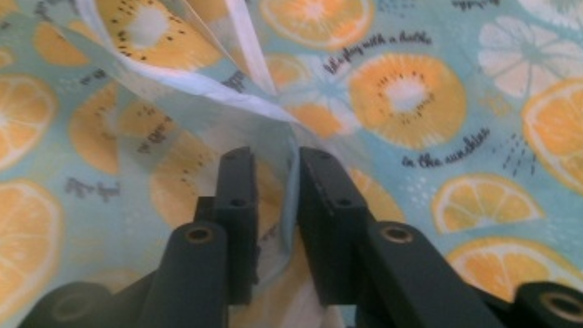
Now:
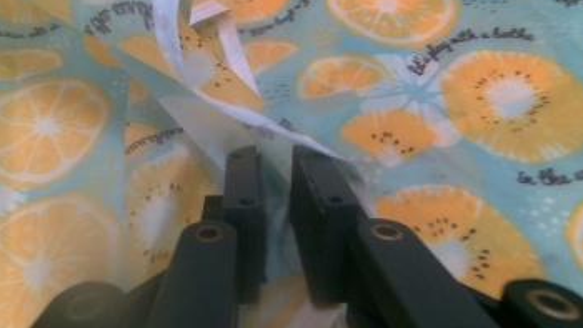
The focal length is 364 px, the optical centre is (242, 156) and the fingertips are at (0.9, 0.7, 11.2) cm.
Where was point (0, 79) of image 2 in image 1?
out of view
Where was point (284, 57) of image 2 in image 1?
[218, 57]
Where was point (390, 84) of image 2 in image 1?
[306, 81]
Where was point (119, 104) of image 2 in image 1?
[65, 100]
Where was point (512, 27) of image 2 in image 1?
[415, 31]
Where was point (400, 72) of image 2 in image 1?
[316, 71]
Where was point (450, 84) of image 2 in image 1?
[357, 82]
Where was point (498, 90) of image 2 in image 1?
[396, 88]
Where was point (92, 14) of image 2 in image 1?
[32, 7]
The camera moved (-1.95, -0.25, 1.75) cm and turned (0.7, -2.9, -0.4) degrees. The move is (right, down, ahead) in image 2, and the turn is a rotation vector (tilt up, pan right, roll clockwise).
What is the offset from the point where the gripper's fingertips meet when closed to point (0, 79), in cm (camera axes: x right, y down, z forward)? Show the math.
Same point in image 1: out of view, so can't triangulate
Depth by eye: about 14.4 cm
Right of the camera = (x - centre x) * depth / focal length = (0 - 242) * 14.4 / 364 = -9.6 cm
Down from the camera = (y - centre y) * depth / focal length = (79 - 156) * 14.4 / 364 = -3.0 cm
From the fingertips = (right, down, depth) - fingertips = (-9.6, -3.0, 14.4) - (0.9, 0.7, 11.2) = (-10.5, -3.7, 3.2) cm
Between the fingers? no
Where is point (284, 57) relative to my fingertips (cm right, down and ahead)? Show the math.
Same point in image 1: (218, 57)
Lens distortion: small
Corrected for the turn = (218, 57) rotated by (-0.7, 2.9, 0.4) degrees = (237, 62)
Disparity in x = 237 - 284 = -47 px
Pixels from centre = 237 - 242 = -5 px
Depth = (focal length * move right - pixels from centre * move ahead) / disparity = (364 * (-1.95) - (-5) * 1.75) / (-47) = (-709.8 - (-8.75)) / (-47) = -701.05 / (-47) = 14.9 cm
Right of the camera = (x - centre x) * depth / focal length = (284 - 242) * 14.9 / 364 = 1.7 cm
Down from the camera = (y - centre y) * depth / focal length = (57 - 156) * 14.9 / 364 = -4.1 cm
From the fingertips = (right, down, depth) - fingertips = (1.7, -4.1, 14.9) - (0.9, 0.7, 11.2) = (0.8, -4.8, 3.7) cm
Between the fingers? no
